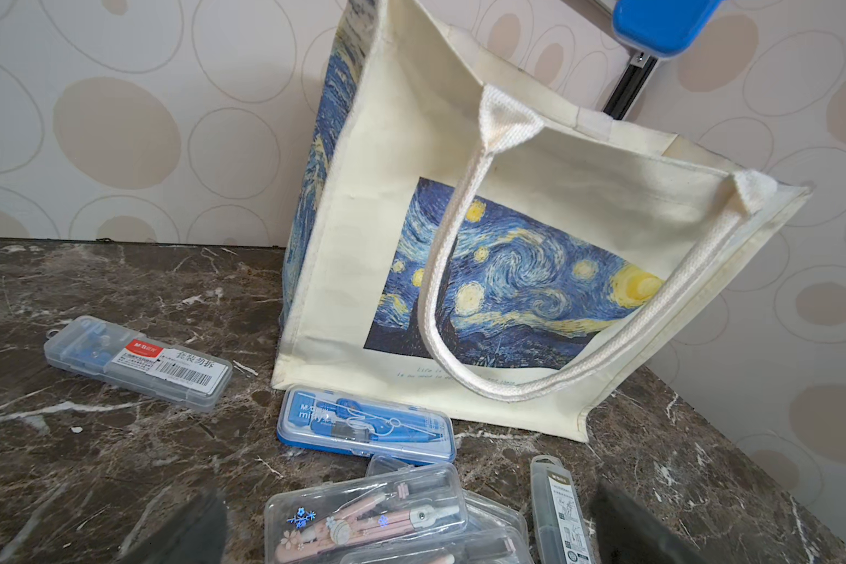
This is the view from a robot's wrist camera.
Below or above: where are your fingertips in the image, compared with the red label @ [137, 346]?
below
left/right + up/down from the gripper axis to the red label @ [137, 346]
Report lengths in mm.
left by 217 millimetres, down by 75 millimetres
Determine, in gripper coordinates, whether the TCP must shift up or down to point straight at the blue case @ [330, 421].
down
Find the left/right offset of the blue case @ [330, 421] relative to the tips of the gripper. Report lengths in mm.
left by 65 millimetres
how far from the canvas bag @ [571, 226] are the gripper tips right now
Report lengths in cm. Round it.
around 24 centimetres
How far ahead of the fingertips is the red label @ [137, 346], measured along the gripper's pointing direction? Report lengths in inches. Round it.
around 7 inches
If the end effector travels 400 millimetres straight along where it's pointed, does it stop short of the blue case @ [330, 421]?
no
